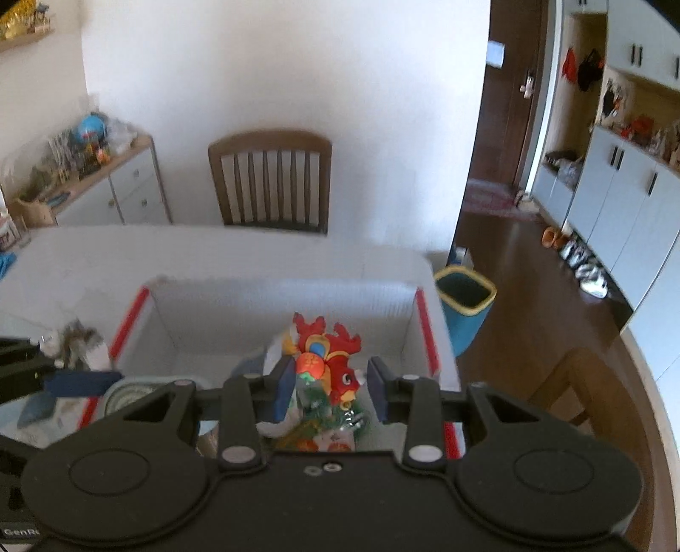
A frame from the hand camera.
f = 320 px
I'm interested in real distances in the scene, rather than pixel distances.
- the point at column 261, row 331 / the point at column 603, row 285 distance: 2.1 m.
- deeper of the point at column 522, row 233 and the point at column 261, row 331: The point at column 522, row 233.
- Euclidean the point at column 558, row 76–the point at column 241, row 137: 2.6 m.
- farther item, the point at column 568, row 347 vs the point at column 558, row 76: The point at column 558, row 76.
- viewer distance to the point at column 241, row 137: 1.0 m.
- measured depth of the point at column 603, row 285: 1.5 m.
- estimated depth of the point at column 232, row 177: 1.1 m.
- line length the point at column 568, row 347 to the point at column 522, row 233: 1.1 m.
